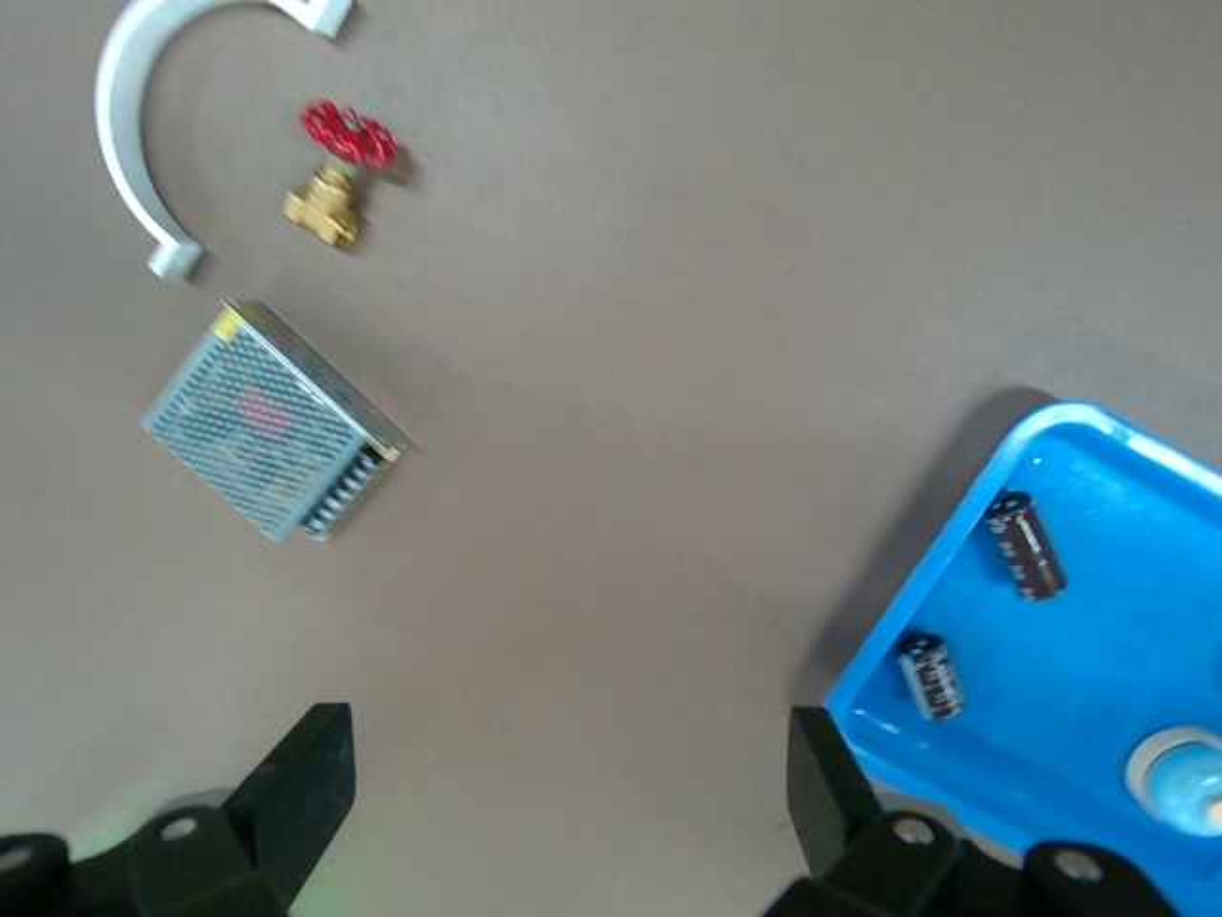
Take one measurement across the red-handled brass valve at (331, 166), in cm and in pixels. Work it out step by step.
Physical size: about 7.0 cm
Opposite edges: (303, 224), (358, 114)
Size in pixels = sqrt((358 - 303)^2 + (224 - 114)^2) = 123 px
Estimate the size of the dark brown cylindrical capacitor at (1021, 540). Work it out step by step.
Physical size: about 6.8 cm
Opposite edges: (1001, 493), (1047, 598)
Size in pixels = sqrt((1047 - 1001)^2 + (598 - 493)^2) = 115 px
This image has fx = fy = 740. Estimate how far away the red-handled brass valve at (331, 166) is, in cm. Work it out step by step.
Distance = focal length * physical size / size in pixels = 740 * 7.0 / 123 = 42.1 cm
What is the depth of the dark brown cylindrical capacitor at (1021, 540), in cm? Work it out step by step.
Distance = focal length * physical size / size in pixels = 740 * 6.8 / 115 = 43.8 cm
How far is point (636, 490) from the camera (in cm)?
47.6
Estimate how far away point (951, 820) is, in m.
0.46
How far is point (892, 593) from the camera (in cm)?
47.8
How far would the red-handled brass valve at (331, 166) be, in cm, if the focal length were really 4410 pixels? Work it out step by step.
Distance = focal length * physical size / size in pixels = 4410 * 7.0 / 123 = 251.0 cm
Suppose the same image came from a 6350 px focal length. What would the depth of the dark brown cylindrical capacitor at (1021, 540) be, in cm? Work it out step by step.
Distance = focal length * physical size / size in pixels = 6350 * 6.8 / 115 = 375.5 cm
